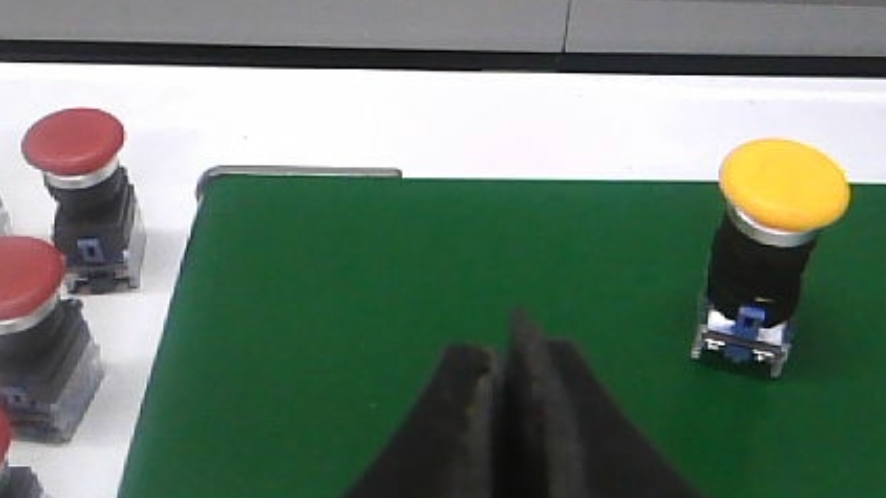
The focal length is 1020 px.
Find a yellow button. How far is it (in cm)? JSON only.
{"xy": [780, 183], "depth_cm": 30.2}
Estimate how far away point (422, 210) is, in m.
0.397
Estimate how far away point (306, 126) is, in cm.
54.0
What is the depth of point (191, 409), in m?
0.325
